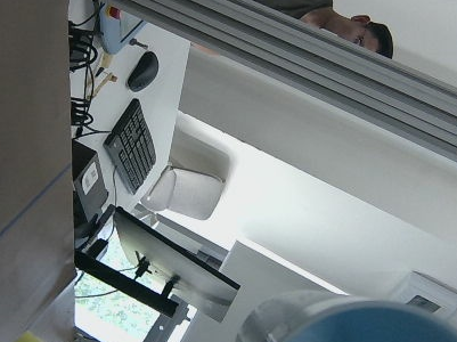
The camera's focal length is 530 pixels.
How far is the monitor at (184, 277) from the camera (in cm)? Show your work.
Actual span ≈ 30.8 cm
Endpoints: (118, 235), (229, 306)
Apparent span = √((229 − 118)² + (306 − 235)²) = 132 px
Depth = focal length × actual span / apparent span = 530 × 30.8 / 132 = 123.7 cm
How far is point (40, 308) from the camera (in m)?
1.109
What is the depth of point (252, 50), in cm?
53.9
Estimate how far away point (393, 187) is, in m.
2.431
